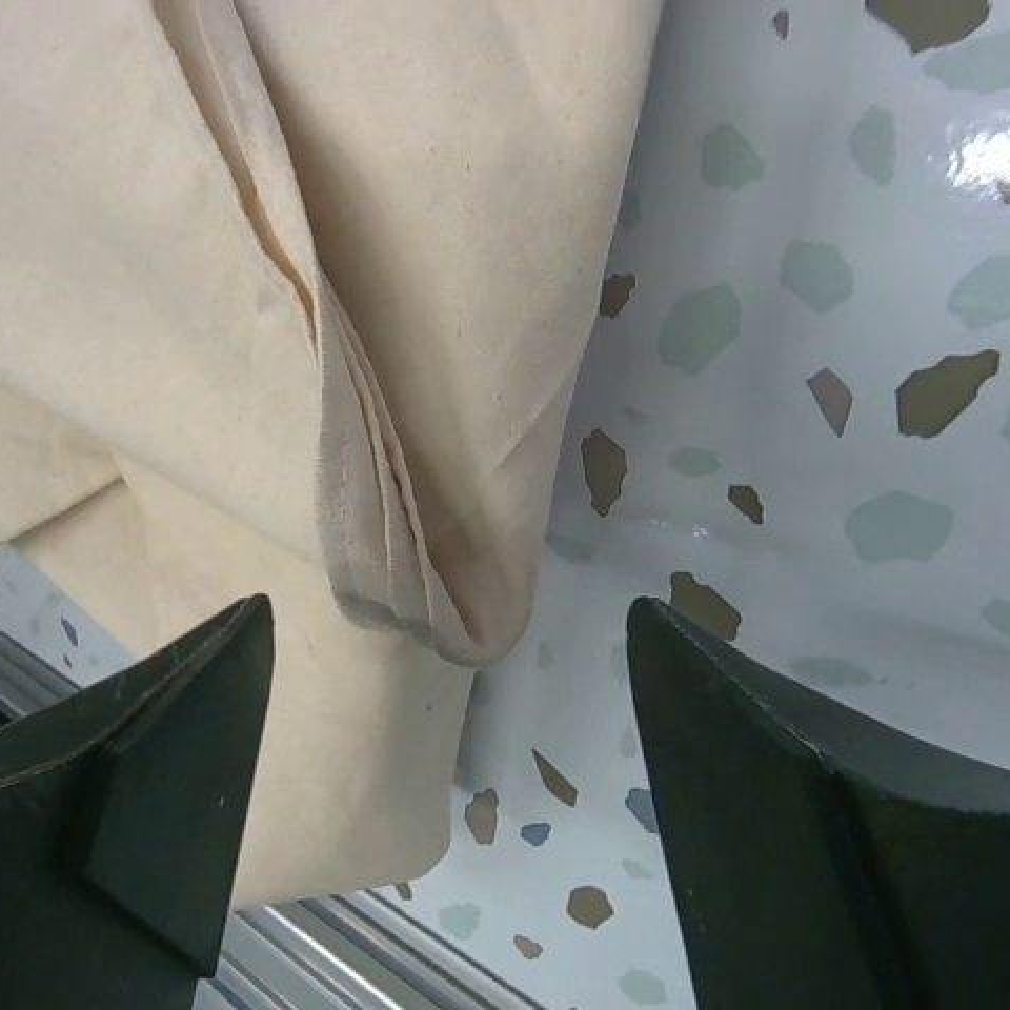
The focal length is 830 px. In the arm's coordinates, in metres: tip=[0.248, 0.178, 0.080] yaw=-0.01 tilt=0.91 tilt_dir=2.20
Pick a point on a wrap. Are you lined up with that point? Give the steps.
Wrap: pixel (41, 253)
Spot straight below the gripper: (502, 596)
Gap right in the image ≈ -0.120 m
Gap up in the image ≈ 0.072 m
Image right, in the arm's axes = (cos(yaw), sin(yaw)) = (cos(-0.01), sin(-0.01)) = (1.000, -0.010)
Image up, in the arm's axes = (-sin(yaw), cos(yaw)) = (0.010, 1.000)
Move = gap right × image right + gap up × image up = -0.120 × (1.000, -0.010) + 0.072 × (0.010, 1.000) = (-0.119, 0.073) m
Goal = tip + move = (0.248, 0.178) + (-0.119, 0.073) = (0.129, 0.251) m
Distance to move = √((-0.119)² + 0.073²) = 0.140 m
Lined up (within 0.02 m)? 0.140 ≥ 0.02, so no
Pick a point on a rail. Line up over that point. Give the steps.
Rail: pixel (335, 958)
Spot straight below the gripper: (502, 596)
Gap right in the image ≈ -0.113 m
Gap up in the image ≈ -0.174 m
Image right, in the arm's axes = (cos(yaw), sin(yaw)) = (cos(-0.01), sin(-0.01)) = (1.000, -0.010)
Image up, in the arm's axes = (-sin(yaw), cos(yaw)) = (0.010, 1.000)
Move = gap right × image right + gap up × image up = -0.113 × (1.000, -0.010) + (-0.174) × (0.010, 1.000) = (-0.115, -0.173) m
Goal = tip + move = (0.248, 0.178) + (-0.115, -0.173) = (0.133, 0.005) m
Distance to move = √((-0.115)² + (-0.173)²) = 0.208 m
Lined up before the move (within 0.02 m)? 0.208 ≥ 0.02, so no
